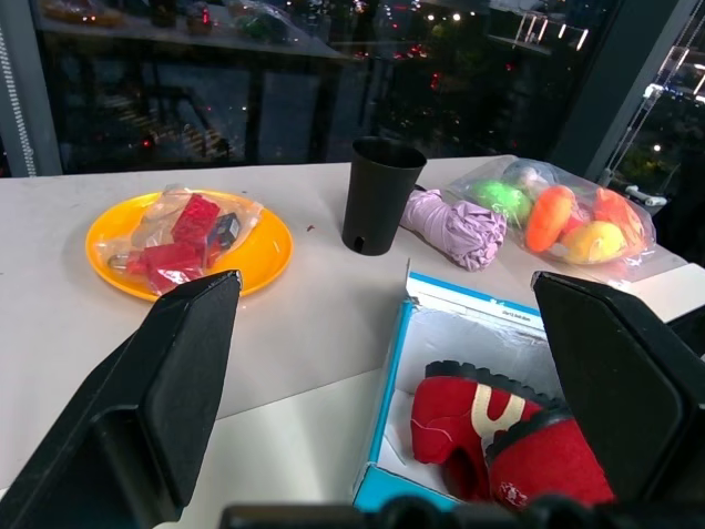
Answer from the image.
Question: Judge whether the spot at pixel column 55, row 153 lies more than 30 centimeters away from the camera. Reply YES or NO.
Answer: YES

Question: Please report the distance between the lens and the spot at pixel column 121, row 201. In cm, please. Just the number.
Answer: 46.7

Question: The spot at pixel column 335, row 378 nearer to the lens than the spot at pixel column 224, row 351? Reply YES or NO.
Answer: NO

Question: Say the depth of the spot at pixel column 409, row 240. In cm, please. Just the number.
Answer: 50.2

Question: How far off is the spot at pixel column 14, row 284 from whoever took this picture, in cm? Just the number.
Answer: 34.7

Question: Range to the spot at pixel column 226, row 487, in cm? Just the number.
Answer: 24.5

